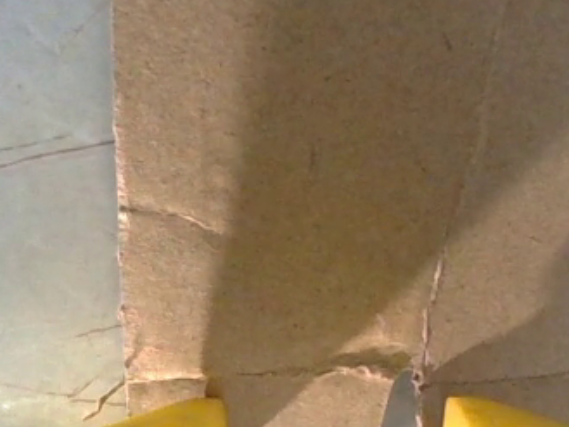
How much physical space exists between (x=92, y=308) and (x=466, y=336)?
0.05 m

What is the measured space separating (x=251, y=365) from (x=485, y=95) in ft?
0.15

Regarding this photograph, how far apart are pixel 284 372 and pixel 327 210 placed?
0.083 feet

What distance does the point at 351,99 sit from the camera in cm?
7.0

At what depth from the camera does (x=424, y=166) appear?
0.249 ft

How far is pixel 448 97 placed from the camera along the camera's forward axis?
0.07m

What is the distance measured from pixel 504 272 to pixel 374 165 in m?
0.03

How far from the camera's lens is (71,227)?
0.07 metres

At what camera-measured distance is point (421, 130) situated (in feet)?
0.24

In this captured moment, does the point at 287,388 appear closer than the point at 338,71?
No

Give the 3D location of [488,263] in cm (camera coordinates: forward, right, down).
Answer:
(8.5, 2.6, 0.6)

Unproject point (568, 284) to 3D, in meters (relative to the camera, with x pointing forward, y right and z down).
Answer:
(0.089, 0.038, 0.009)

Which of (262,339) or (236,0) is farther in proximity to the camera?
(262,339)

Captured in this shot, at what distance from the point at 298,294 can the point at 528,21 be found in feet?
0.13

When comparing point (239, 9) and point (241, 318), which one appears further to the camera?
point (241, 318)

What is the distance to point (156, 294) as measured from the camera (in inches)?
3.19

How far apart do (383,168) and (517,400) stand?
0.05m

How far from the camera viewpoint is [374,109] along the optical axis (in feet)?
0.23

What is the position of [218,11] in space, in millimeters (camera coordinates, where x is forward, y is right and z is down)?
(64, -6, -19)

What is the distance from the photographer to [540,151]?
7.7 centimetres

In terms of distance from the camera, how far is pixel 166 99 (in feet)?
0.22
